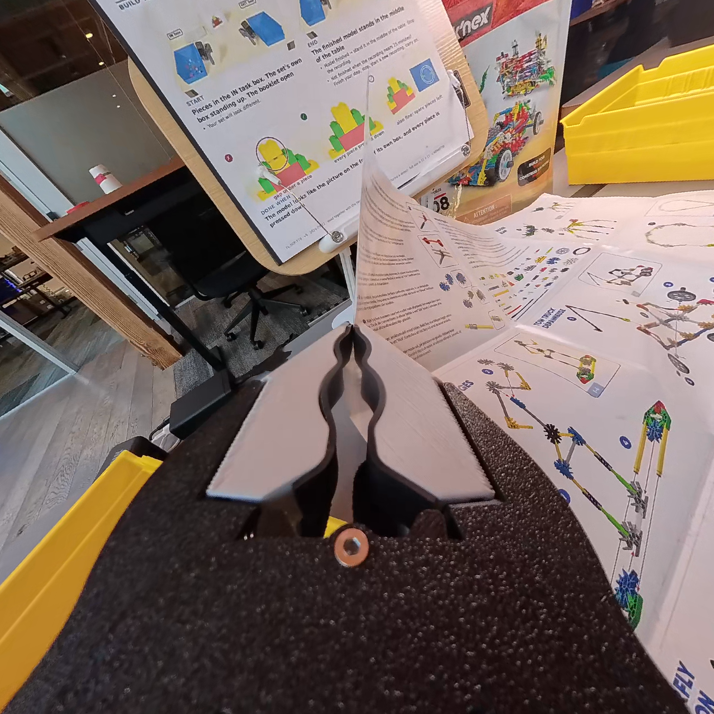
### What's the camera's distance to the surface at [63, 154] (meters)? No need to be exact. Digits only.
2.47

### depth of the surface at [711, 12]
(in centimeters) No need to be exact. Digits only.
61

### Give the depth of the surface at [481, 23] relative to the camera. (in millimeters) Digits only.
369

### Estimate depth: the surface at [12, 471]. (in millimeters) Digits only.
2063

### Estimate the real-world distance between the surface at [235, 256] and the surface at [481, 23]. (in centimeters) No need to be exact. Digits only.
201

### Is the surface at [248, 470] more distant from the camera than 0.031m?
yes

